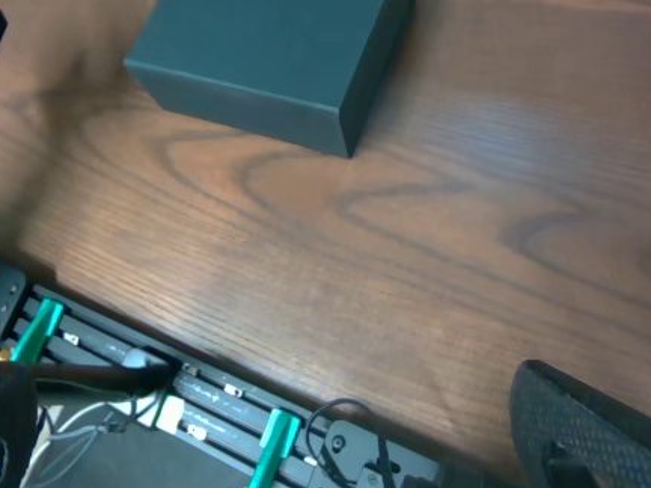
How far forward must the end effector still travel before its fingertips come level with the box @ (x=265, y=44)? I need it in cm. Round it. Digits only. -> 34
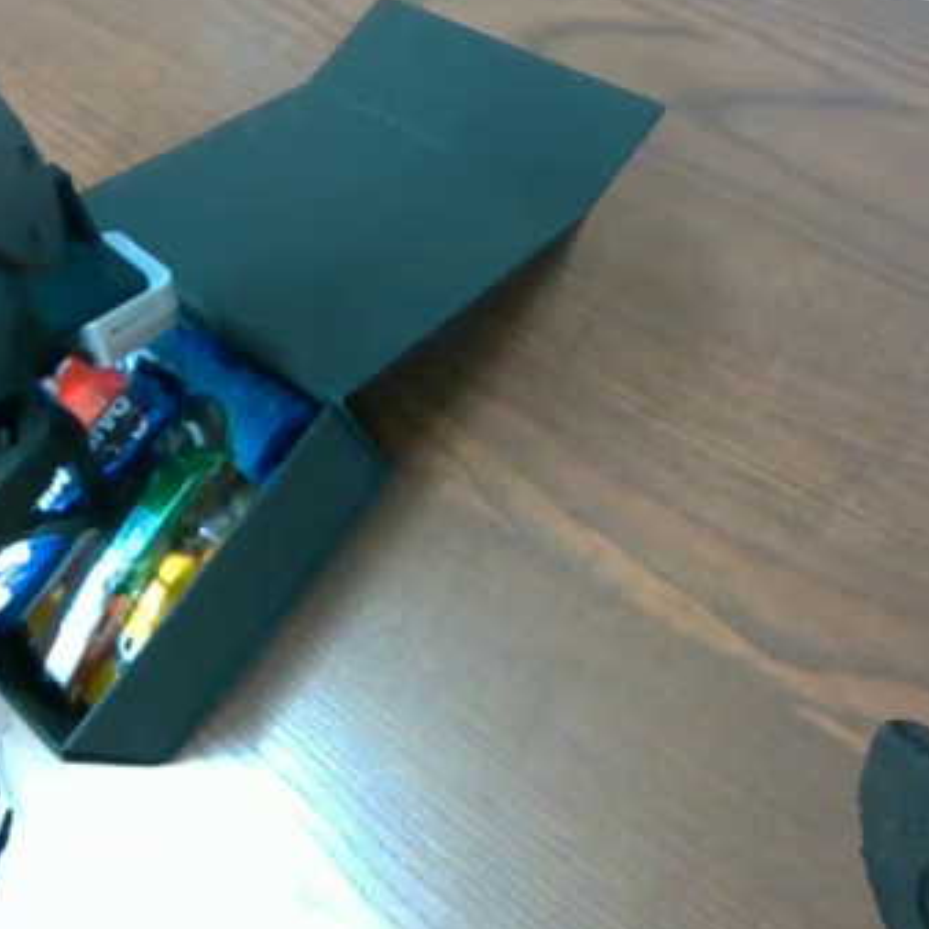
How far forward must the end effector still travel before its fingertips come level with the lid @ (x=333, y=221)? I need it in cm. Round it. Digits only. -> 39
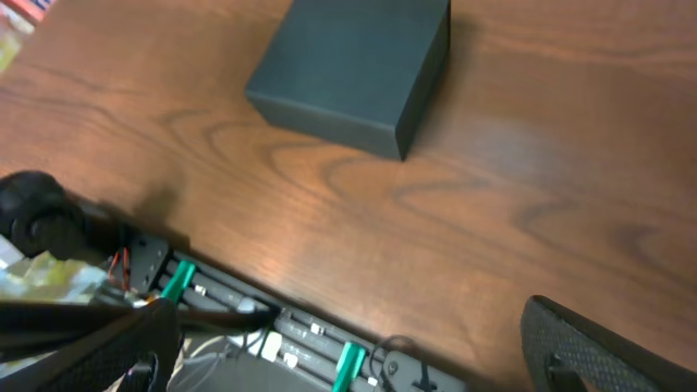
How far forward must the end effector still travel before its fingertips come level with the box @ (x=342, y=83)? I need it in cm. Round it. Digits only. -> 34
